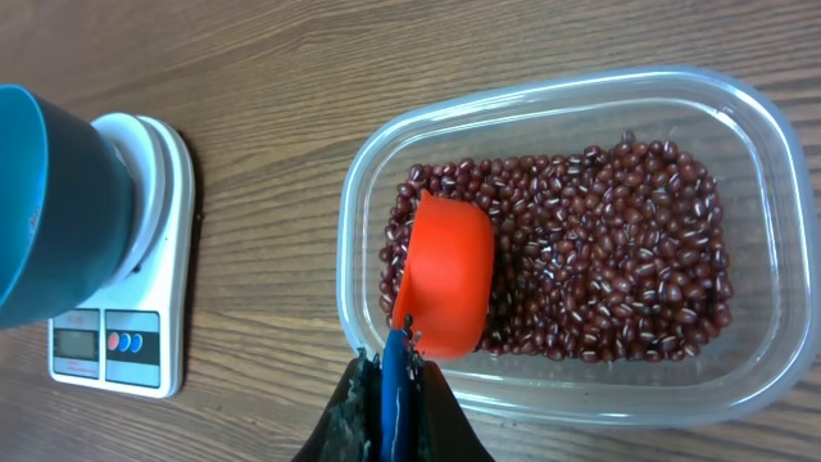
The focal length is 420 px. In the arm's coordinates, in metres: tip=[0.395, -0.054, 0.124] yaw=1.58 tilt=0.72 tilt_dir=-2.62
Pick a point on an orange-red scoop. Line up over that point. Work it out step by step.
Orange-red scoop: pixel (445, 275)
Going straight down, the gripper lands at: (498, 345)
Gap right in the picture ≈ -0.007 m
Gap up in the picture ≈ 0.028 m
Picture right, in the arm's axes = (cos(yaw), sin(yaw)) = (cos(1.58), sin(1.58)) = (-0.009, 1.000)
Picture up, in the arm's axes = (-sin(yaw), cos(yaw)) = (-1.000, -0.009)
Move = gap right * picture right + gap up * picture up = -0.007 * (-0.009, 1.000) + 0.028 * (-1.000, -0.009) = (-0.028, -0.007) m
Goal = tip + move = (0.395, -0.054) + (-0.028, -0.007) = (0.367, -0.061) m
Length of the move = sqrt((-0.028)^2 + (-0.007)^2) = 0.029 m
Already lined up (within 0.02 m)? 0.029 >= 0.02, so no
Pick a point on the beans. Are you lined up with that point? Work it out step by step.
Beans: pixel (603, 244)
Going straight down, the gripper lands at: (498, 345)
Gap right in the picture ≈ 0.045 m
Gap up in the picture ≈ 0.044 m
Picture right, in the arm's axes = (cos(yaw), sin(yaw)) = (cos(1.58), sin(1.58)) = (-0.009, 1.000)
Picture up, in the arm's axes = (-sin(yaw), cos(yaw)) = (-1.000, -0.009)
Move = gap right * picture right + gap up * picture up = 0.045 * (-0.009, 1.000) + 0.044 * (-1.000, -0.009) = (-0.044, 0.045) m
Goal = tip + move = (0.395, -0.054) + (-0.044, 0.045) = (0.351, -0.009) m
Length of the move = sqrt((-0.044)^2 + 0.045^2) = 0.063 m
Lined up (within 0.02 m)? 0.063 >= 0.02, so no
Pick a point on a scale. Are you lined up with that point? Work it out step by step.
Scale: pixel (130, 308)
Going straight down, the gripper lands at: (498, 345)
Gap right in the picture ≈ -0.279 m
Gap up in the picture ≈ 0.014 m
Picture right, in the arm's axes = (cos(yaw), sin(yaw)) = (cos(1.58), sin(1.58)) = (-0.009, 1.000)
Picture up, in the arm's axes = (-sin(yaw), cos(yaw)) = (-1.000, -0.009)
Move = gap right * picture right + gap up * picture up = -0.279 * (-0.009, 1.000) + 0.014 * (-1.000, -0.009) = (-0.011, -0.279) m
Goal = tip + move = (0.395, -0.054) + (-0.011, -0.279) = (0.384, -0.333) m
Length of the move = sqrt((-0.011)^2 + (-0.279)^2) = 0.279 m
Lined up (within 0.02 m)? 0.279 >= 0.02, so no
